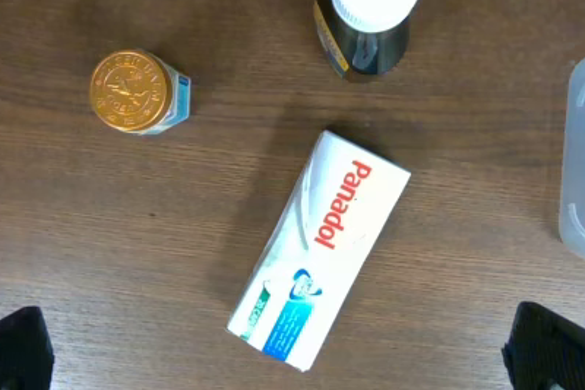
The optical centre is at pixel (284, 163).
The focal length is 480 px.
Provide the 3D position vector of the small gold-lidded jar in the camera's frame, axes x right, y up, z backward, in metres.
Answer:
(-0.068, 0.035, -0.227)
